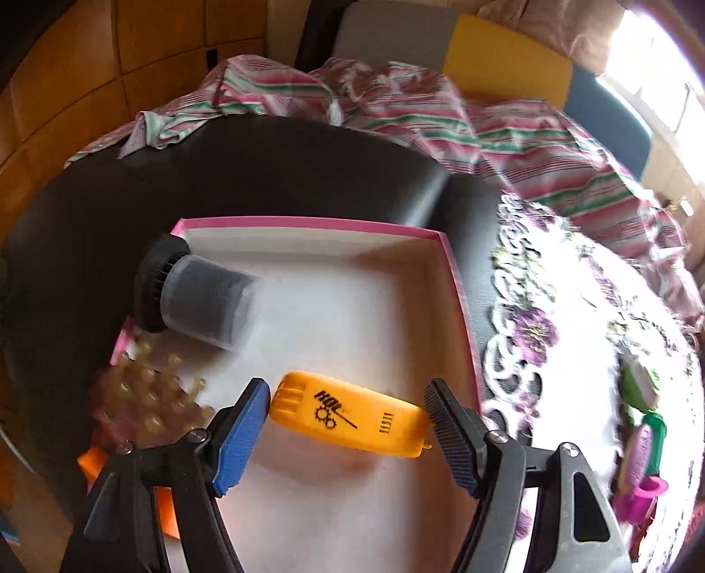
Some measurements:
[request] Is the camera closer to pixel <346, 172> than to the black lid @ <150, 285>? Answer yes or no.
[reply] No
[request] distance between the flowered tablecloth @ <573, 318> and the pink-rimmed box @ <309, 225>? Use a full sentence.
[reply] The estimated distance from the pink-rimmed box @ <309, 225> to the flowered tablecloth @ <573, 318> is 25.2 cm.
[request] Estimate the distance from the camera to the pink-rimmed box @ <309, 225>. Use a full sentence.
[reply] By my estimate, the pink-rimmed box @ <309, 225> is 17.1 cm from the camera.
